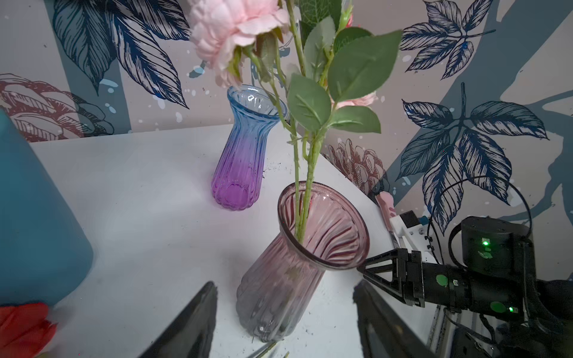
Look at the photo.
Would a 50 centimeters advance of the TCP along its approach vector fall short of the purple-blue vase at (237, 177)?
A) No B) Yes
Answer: A
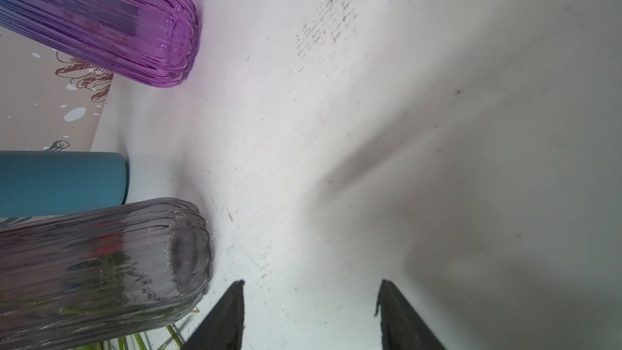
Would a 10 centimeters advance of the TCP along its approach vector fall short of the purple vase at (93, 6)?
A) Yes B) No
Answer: A
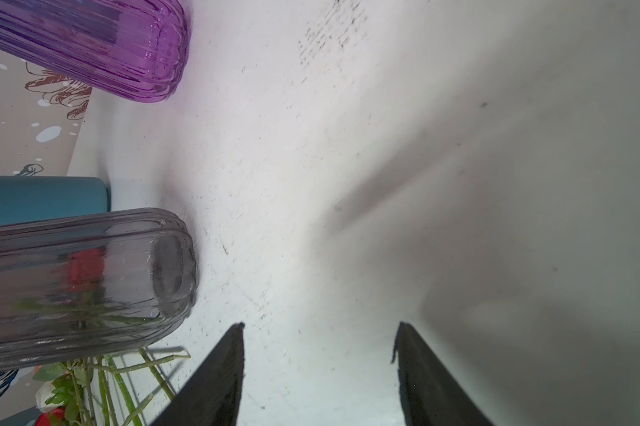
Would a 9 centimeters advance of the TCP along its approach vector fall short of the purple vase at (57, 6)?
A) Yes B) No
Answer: A
